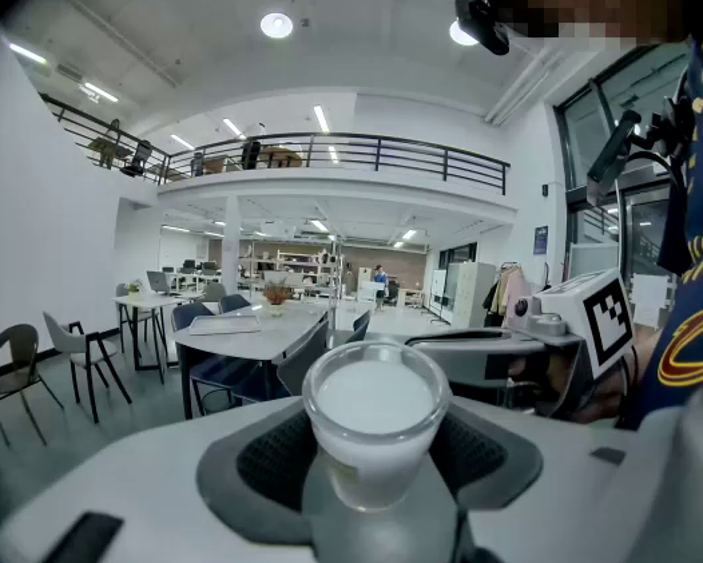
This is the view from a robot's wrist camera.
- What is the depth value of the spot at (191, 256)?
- Its depth is about 7.21 metres.
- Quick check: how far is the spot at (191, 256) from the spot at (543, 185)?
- 10.69 metres
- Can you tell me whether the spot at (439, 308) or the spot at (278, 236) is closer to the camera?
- It's the spot at (278, 236).
